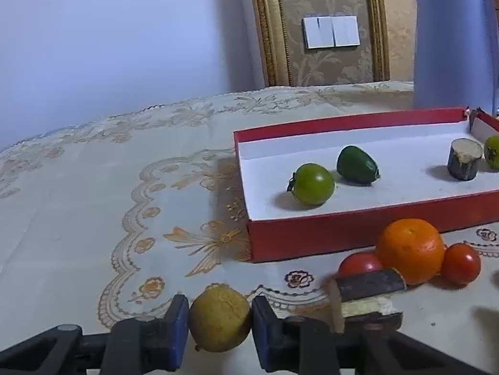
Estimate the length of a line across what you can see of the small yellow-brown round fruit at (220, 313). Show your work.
Actual size ≈ 2.8 cm
Edges: (220, 283), (220, 352)
Size in pixels = 352 - 283 = 69 px
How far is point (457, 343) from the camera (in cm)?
15.3
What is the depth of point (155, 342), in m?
0.096
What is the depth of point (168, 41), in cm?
88.8
